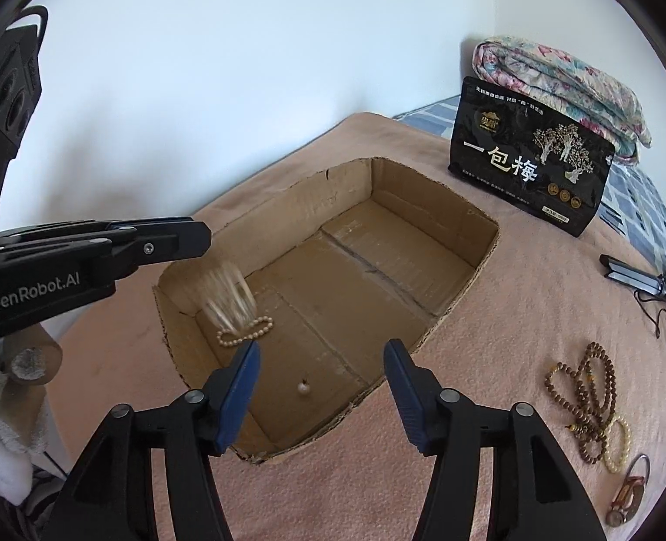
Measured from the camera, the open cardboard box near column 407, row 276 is 241 millimeters away.
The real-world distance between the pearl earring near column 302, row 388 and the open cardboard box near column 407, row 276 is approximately 135 millimeters.
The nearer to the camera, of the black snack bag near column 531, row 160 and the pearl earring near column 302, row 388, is the pearl earring.
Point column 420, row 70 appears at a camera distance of 553 millimeters.
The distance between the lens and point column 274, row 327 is 217 millimeters.
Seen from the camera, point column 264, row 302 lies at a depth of 233 millimeters.
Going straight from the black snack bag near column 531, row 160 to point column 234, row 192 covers 415 millimeters.
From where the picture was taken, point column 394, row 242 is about 268 millimeters away.
